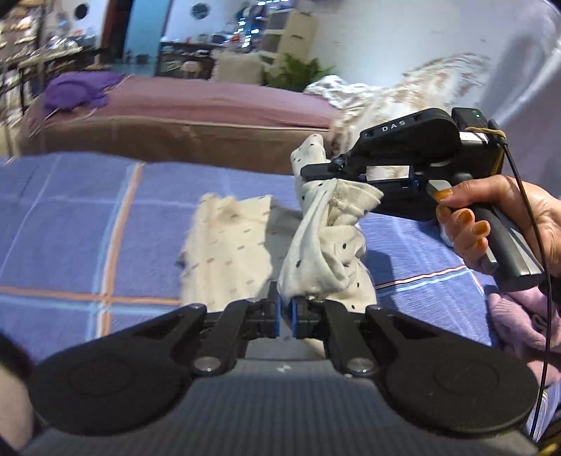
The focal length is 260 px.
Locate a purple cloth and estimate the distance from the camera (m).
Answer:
[77,91], 0.519 m

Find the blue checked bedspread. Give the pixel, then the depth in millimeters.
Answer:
[70, 224], 234 millimeters

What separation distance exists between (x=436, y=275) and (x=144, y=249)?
413 mm

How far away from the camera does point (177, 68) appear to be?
3466 mm

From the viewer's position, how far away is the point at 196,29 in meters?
3.274

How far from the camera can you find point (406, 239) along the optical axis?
16.05 inches

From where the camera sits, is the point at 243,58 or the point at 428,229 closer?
the point at 428,229

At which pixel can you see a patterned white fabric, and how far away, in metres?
(403, 91), 0.819 metres

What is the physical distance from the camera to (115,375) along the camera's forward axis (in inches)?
1.83

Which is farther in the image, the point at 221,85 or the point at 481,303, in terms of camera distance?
the point at 221,85

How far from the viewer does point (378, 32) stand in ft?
4.445

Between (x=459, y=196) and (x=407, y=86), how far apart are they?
93.1 centimetres

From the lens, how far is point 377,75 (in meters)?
1.412

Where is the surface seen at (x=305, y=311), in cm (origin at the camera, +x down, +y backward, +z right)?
(3.5, -10.5, 0.9)

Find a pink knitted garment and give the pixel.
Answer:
[519, 315]

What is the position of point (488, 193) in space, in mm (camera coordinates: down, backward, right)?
(-25, -154, 158)

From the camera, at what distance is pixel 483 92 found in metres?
0.670

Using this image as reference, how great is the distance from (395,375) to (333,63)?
2220 millimetres

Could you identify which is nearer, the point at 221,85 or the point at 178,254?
the point at 178,254

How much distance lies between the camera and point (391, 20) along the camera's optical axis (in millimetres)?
1233

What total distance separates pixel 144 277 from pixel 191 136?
56.0 centimetres
